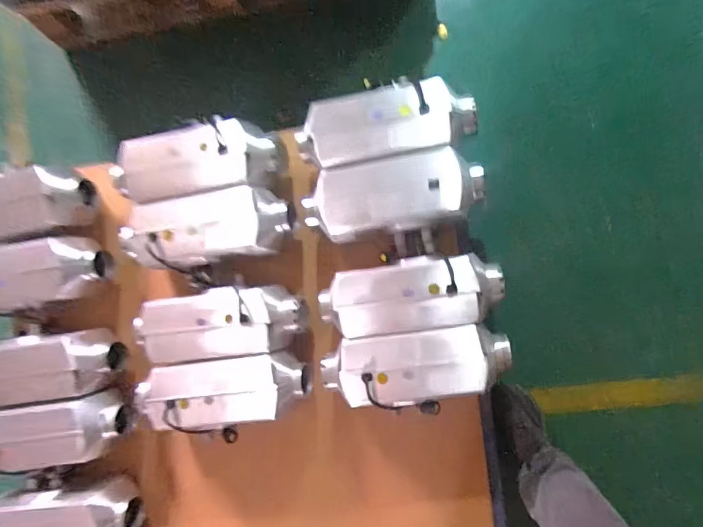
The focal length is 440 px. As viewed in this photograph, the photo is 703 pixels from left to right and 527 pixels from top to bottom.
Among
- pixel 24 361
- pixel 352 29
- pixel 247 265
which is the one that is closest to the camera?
pixel 247 265

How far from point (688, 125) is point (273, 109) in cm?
118.5

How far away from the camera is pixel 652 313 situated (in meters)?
1.08

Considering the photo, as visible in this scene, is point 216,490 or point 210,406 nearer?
point 210,406

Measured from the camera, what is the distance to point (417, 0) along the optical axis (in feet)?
3.85

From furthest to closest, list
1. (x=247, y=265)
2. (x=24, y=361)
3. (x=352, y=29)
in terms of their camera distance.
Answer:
(x=352, y=29), (x=24, y=361), (x=247, y=265)

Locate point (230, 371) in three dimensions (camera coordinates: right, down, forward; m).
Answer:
(-0.252, 0.232, 0.966)

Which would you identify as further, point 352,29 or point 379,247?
point 352,29

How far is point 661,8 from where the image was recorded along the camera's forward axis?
1.06 metres

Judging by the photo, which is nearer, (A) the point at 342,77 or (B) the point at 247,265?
(B) the point at 247,265

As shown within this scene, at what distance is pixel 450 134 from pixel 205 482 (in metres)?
1.03

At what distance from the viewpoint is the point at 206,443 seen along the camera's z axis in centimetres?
112.5

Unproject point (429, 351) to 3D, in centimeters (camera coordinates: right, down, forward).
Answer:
(15.8, 17.6, 85.8)

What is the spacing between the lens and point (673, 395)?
1032mm

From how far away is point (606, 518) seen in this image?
2.201 feet

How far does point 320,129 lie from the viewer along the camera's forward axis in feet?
3.02

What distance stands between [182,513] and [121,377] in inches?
14.94

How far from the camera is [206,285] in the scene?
3.288 ft

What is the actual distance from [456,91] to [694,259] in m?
0.79

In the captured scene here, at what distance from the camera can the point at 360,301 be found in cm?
88.5

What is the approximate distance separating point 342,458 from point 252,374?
0.31m

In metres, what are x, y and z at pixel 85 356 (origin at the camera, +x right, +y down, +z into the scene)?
(-0.596, 0.213, 1.069)

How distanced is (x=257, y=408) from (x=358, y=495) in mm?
347
